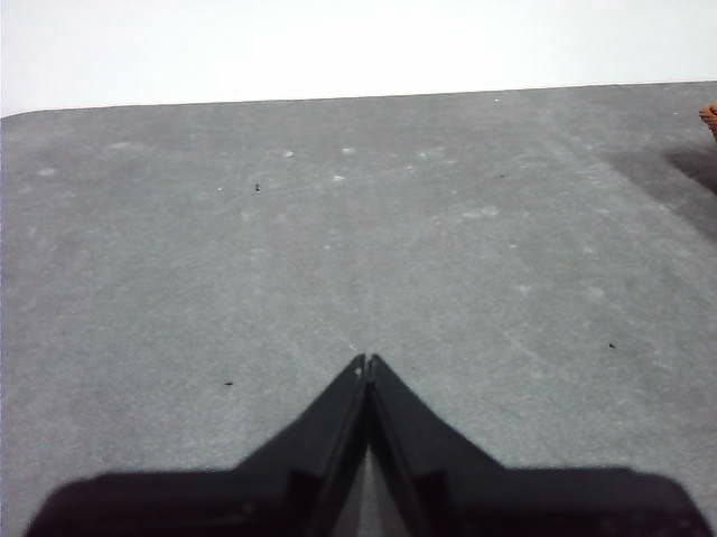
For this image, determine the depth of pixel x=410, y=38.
Looks like 0.657 m.
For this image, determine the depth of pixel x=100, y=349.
Looks like 0.294 m.
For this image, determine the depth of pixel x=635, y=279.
Looks like 0.348 m.
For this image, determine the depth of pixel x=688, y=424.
Looks like 0.250 m.
